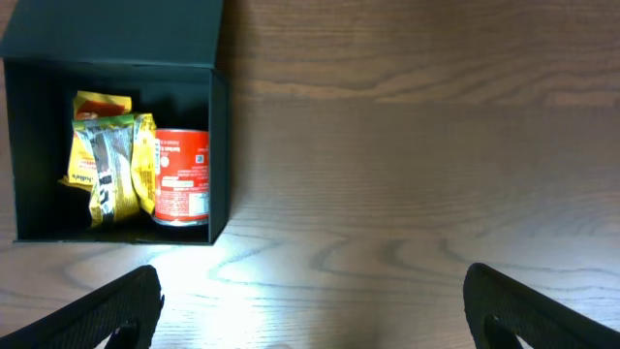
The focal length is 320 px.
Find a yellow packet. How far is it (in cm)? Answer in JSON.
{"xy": [142, 158], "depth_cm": 34.8}
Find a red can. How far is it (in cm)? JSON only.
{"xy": [181, 144], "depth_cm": 32.6}
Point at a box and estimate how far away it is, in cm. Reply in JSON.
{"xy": [123, 47], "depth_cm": 29.7}
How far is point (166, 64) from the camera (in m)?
0.298
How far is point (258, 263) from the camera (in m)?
0.415
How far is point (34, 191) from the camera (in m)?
0.339
